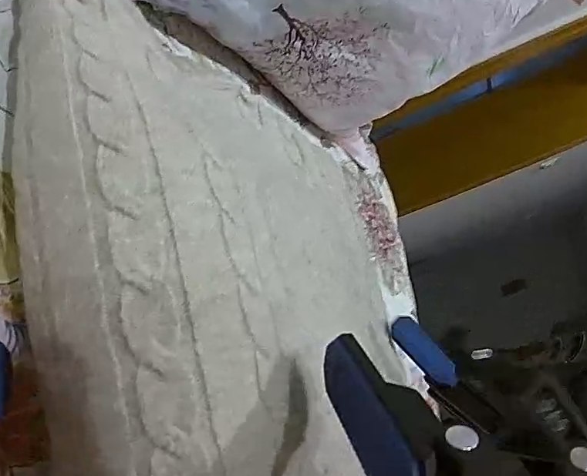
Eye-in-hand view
Operator: Say the depth of the spot at 551,153. Use m. Just the number.
Robot: 1.44
Operator: How far into the scene is the spot at 553,119, counting from the camera (m)? Just the number.
Robot: 1.42
Operator: Would you say the spot at 538,97 lies more than 0.71 m from where the camera is?
Robot: Yes
Operator: Distance from the spot at 184,408 to the spot at 538,97 (m)? Just the number.
Robot: 1.69
Operator: How far off is the spot at 184,408 from whoever took this picture (m)? Just the number.
Robot: 0.10
Operator: Report the point-to-point distance between the spot at 561,139 and the spot at 116,214. Use m. Just the number.
Robot: 1.66
